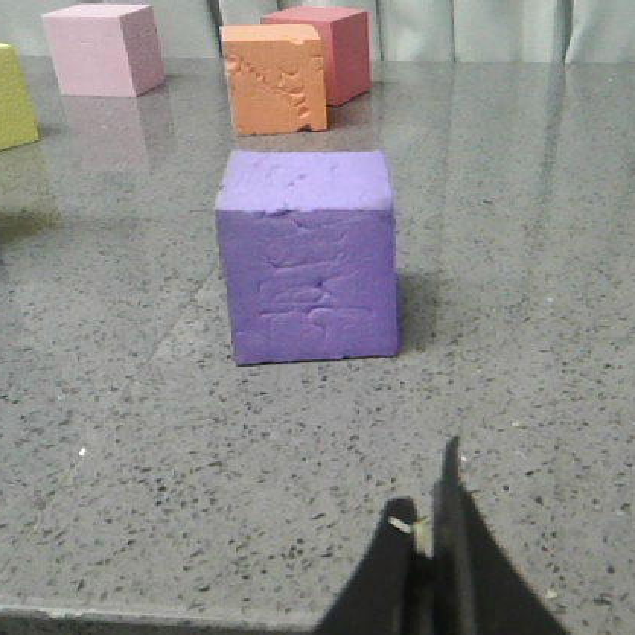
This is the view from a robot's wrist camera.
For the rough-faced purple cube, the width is 2.3 inches.
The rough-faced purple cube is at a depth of 9.8 inches.
